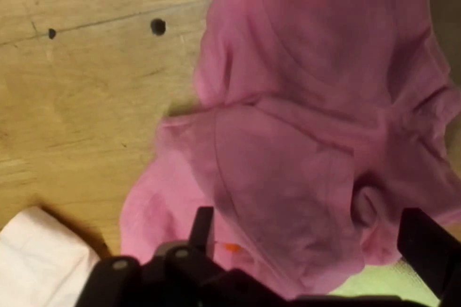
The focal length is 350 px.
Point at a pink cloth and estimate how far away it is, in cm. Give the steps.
Location: (307, 150)
Edges: (156, 148), (444, 148)
Size in pixels = 444 - 156 = 288 px
Physical size ≈ 16.9 cm
Distance = focal length × physical size / size in pixels = 350 × 16.9 / 288 = 20.5 cm
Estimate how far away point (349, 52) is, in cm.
18.8
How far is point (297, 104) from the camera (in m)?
0.198
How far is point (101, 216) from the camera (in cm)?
27.8
